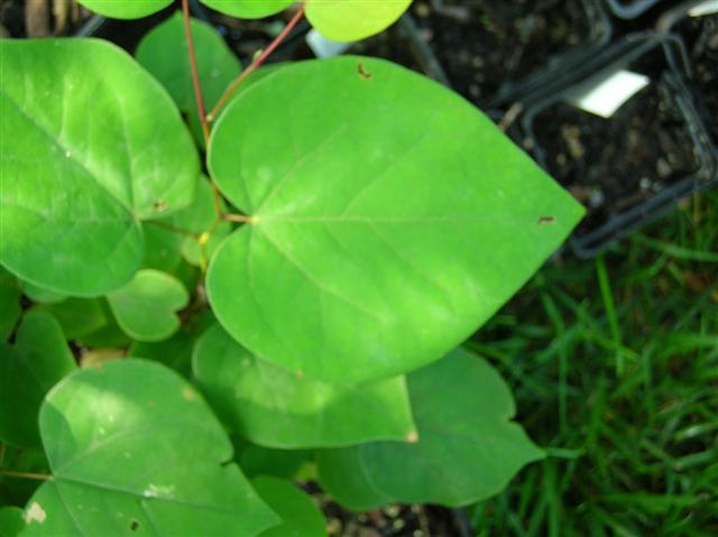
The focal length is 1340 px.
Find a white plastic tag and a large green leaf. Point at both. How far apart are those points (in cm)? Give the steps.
White plastic tag: at (610, 93), depth ≈ 59.2 cm
Large green leaf: at (373, 218), depth ≈ 43.2 cm
Difference in the image plane ≈ 12.3 cm
Depth difference = 59.2 − 43.2 = 16.0 cm
Total distance = √(difference in the image plane² + depth difference²) = √(12.3² + 16.0²) = 20.2 cm
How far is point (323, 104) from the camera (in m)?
0.42
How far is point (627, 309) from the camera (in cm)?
65.1
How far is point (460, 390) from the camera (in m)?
0.51
